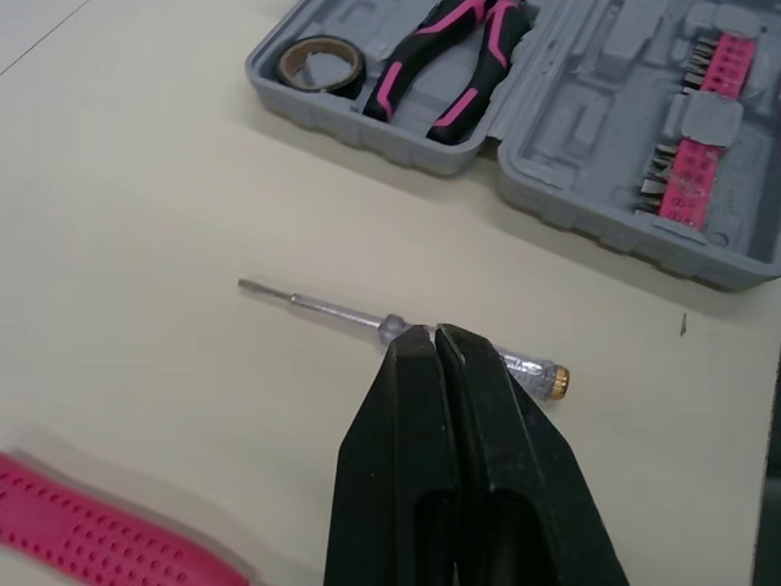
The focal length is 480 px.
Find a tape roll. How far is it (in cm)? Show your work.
Position in the image: (291, 60)
Opposite edges: (278, 58), (365, 70)
Size in pixels = sqrt((365 - 278)**2 + (70 - 58)**2) = 88 px
Real size ~ 4.3 cm
Distance = focal length * real size / size in pixels = 480 * 4.3 / 88 = 23.5 cm
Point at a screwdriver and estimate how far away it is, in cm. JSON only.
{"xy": [543, 379], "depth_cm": 17.2}
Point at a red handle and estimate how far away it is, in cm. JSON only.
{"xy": [99, 543], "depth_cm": 15.1}
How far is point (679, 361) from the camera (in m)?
0.18
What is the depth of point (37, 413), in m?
0.18
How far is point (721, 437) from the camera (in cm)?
17.1
